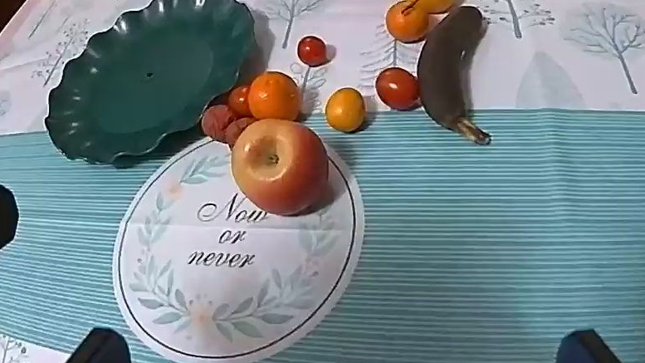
To end up at the dark green scalloped plate at (144, 79), does the red-yellow apple at (279, 162) have to move farther from the camera or closer to it? -> farther
State which way the dark green scalloped plate at (144, 79) must move sideways for it to be horizontally centred in the photo. -> right
For a robot that picked up the red-yellow apple at (279, 162), which way would it carry it to reach the dark green scalloped plate at (144, 79), left or right in the frame? -> left
Is the red-yellow apple at (279, 162) too wide for fingers limited to a 3.9 centimeters opening? -> yes
Relative to the photo, should the red-yellow apple at (279, 162) be pushed down or up so it arrives at the dark green scalloped plate at (144, 79)? -> up
